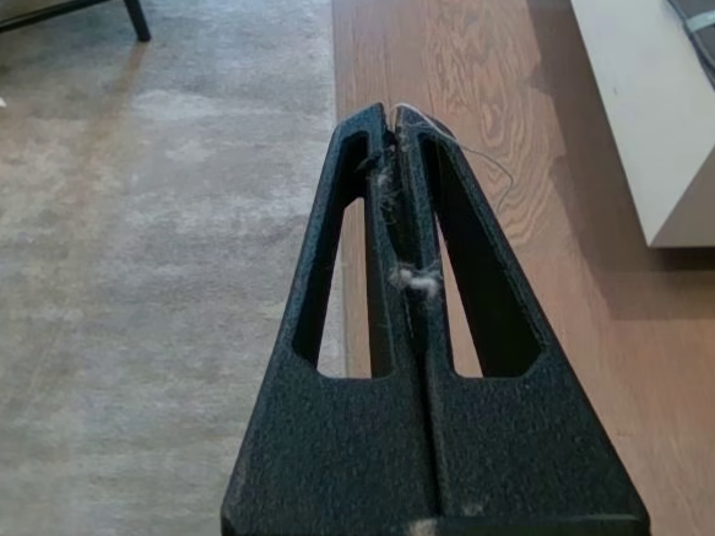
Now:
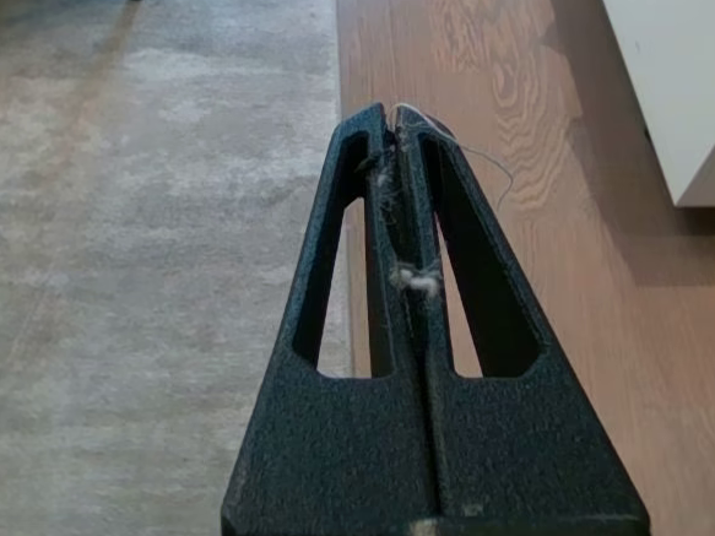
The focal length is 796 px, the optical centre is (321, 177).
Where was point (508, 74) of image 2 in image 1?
[496, 114]
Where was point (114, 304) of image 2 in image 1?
[126, 338]
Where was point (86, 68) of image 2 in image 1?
[97, 109]
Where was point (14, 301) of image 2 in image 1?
[32, 335]
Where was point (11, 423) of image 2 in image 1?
[32, 451]
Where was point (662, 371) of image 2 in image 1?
[636, 401]
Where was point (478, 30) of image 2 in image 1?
[468, 70]
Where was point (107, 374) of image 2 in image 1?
[120, 405]
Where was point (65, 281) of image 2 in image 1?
[80, 316]
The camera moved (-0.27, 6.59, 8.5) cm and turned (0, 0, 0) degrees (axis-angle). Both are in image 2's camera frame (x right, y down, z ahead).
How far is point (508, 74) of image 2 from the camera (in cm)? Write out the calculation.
Match in image 1: (496, 114)
Lens distortion: small
Without the rotation = (496, 114) rotated by (0, 0, 0) degrees = (496, 114)
Shift in y = 114 - 74 = 40 px
Pixels from centre = 114 - 177 = -63 px
Depth = (focal length * move down - pixels from centre * move ahead) / shift = (796 * 6.59 - (-63) * 8.5) / 40 = (5245.64 - (-535.5)) / 40 = 5781.14 / 40 = 144.5 cm
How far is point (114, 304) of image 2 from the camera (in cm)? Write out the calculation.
Match in image 1: (126, 338)
Lens distortion: small
Without the rotation = (126, 338) rotated by (0, 0, 0) degrees = (126, 338)
Shift in y = 338 - 304 = 34 px
Pixels from centre = 338 - 177 = 161 px
Depth = (focal length * move down - pixels from centre * move ahead) / shift = (796 * 6.59 - 161 * 8.5) / 34 = (5245.64 - 1368.5) / 34 = 3877.14 / 34 = 114.0 cm
